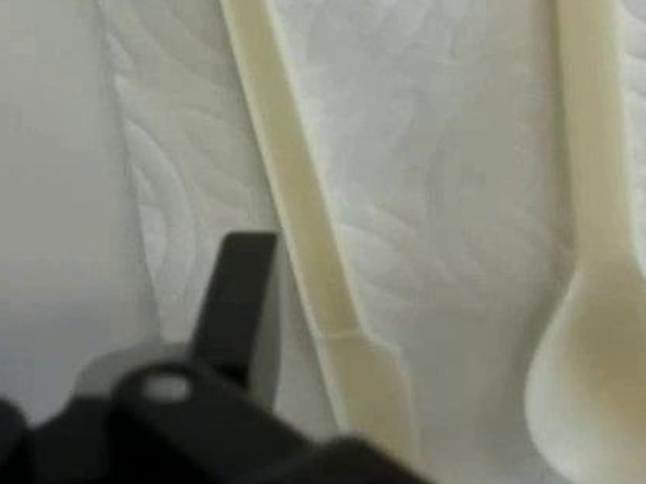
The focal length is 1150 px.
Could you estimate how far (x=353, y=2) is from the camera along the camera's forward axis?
0.205 meters

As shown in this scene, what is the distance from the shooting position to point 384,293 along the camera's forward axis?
23.6 cm

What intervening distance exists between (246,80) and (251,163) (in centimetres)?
1.9

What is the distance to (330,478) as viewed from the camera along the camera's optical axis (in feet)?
0.310

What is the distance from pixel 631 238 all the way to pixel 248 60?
0.274 ft

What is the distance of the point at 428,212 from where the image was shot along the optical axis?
0.227 meters

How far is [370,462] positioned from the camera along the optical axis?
97 millimetres

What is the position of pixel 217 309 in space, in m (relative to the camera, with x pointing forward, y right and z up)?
(0.135, -0.012, -0.008)

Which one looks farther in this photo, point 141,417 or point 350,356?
point 350,356

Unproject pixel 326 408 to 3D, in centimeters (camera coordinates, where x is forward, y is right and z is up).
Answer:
(25.2, 0.1, -3.6)

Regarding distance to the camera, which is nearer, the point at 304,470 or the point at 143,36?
the point at 304,470

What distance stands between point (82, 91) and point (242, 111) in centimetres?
3.0

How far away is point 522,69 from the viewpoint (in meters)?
0.210

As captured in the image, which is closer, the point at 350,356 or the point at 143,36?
the point at 143,36

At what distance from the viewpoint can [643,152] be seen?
218mm

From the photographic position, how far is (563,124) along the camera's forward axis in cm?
21.5

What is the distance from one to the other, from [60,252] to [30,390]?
0.037 metres

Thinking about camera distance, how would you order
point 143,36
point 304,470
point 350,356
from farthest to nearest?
point 350,356 > point 143,36 > point 304,470

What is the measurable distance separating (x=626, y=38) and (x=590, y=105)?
0.047 feet

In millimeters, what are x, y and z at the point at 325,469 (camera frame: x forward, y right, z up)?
(96, 0, -19)

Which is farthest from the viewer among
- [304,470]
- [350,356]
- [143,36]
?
[350,356]

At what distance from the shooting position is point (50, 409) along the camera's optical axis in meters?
0.258

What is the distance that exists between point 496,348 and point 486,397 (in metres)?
0.013
